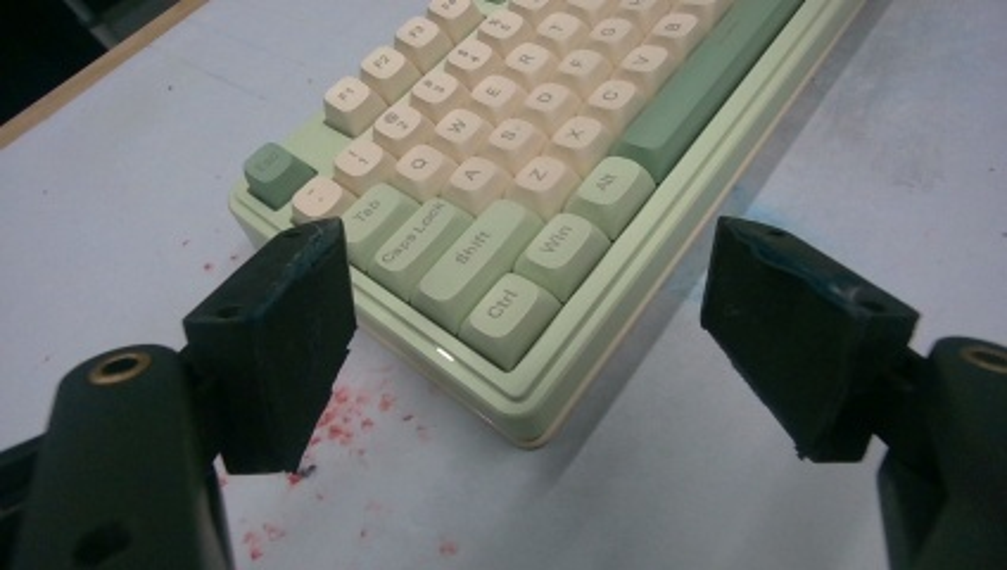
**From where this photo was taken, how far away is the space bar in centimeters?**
15.7

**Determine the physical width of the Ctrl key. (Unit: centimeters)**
1.7

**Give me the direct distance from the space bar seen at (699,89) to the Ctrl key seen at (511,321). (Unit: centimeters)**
9.4

